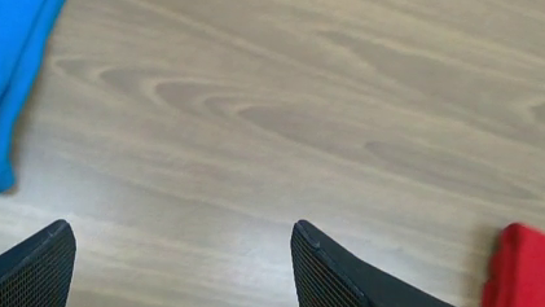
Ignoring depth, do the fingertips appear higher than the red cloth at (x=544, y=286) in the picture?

Yes.

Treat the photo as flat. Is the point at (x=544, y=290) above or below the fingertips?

In the photo, the point at (x=544, y=290) is below the fingertips.

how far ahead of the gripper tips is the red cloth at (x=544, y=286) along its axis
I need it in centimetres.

Measured along the approach axis, the fingertips are short of the red cloth at (x=544, y=286) by 7.8 centimetres.

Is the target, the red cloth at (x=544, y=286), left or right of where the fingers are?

Relative to my fingers, the red cloth at (x=544, y=286) is on my right.

